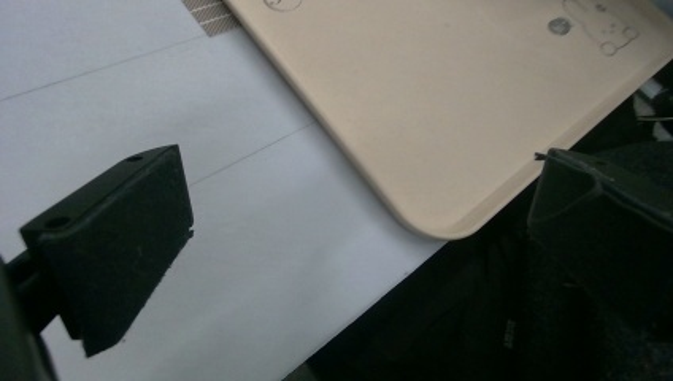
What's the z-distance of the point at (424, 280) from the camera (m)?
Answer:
0.264 m
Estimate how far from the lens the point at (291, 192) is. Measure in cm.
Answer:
19.5 cm
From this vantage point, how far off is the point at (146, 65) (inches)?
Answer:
8.2 in
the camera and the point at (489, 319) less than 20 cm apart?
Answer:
No
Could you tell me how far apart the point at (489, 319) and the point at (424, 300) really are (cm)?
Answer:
5.0 cm
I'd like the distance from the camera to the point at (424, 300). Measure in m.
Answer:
0.260 m
